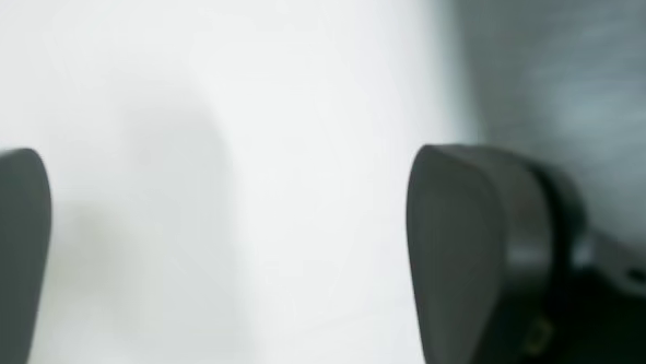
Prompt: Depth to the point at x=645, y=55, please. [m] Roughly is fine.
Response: ~0.24 m

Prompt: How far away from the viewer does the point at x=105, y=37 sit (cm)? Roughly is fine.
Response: ~20 cm

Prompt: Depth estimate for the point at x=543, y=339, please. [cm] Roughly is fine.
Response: ~8 cm

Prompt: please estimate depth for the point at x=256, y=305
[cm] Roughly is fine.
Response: ~18 cm

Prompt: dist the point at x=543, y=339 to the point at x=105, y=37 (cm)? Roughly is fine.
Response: ~18 cm

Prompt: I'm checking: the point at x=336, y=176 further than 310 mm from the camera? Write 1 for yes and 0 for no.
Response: 0

